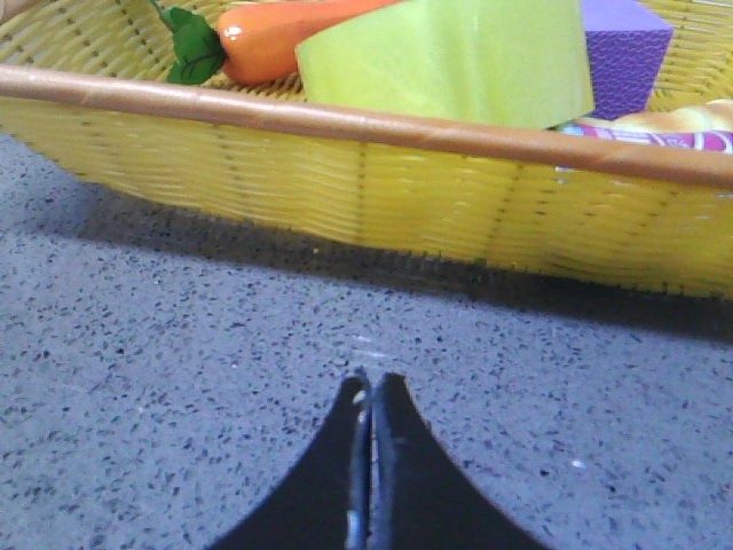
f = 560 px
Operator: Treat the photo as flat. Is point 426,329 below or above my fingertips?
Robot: above
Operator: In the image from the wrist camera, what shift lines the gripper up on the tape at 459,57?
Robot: 2.9 cm right, 6.9 cm up
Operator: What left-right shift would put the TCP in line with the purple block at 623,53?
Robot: 12.9 cm right
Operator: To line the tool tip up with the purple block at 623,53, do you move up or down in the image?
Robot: up
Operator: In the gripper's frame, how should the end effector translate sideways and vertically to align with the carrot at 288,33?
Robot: 4.4 cm left, 8.0 cm up
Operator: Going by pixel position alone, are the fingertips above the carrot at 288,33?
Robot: no
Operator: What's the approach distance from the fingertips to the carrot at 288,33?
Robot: about 24.3 cm
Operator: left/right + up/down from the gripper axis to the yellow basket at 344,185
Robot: 0.8 cm left, 3.0 cm up
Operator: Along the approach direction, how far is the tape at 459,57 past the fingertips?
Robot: about 9.0 cm
